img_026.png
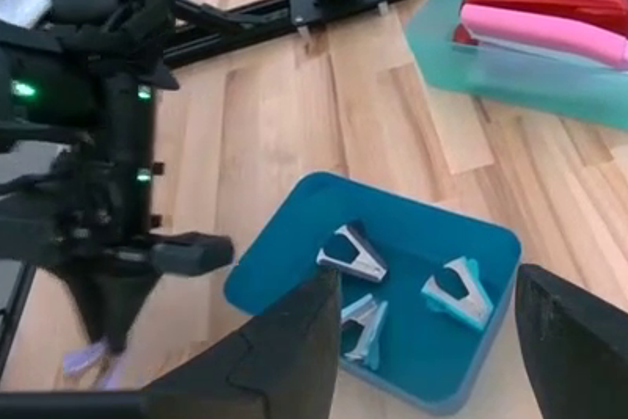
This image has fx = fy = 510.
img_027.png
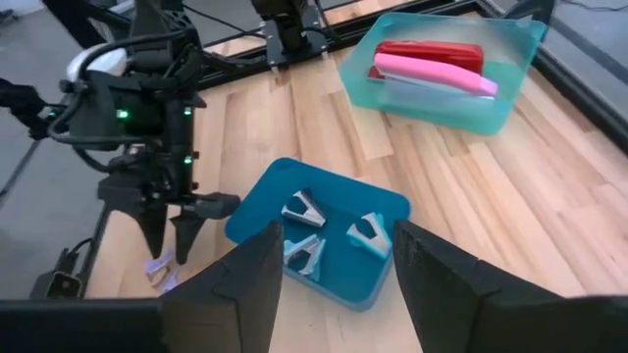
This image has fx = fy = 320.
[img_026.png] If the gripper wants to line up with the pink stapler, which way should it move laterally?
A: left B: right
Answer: B: right
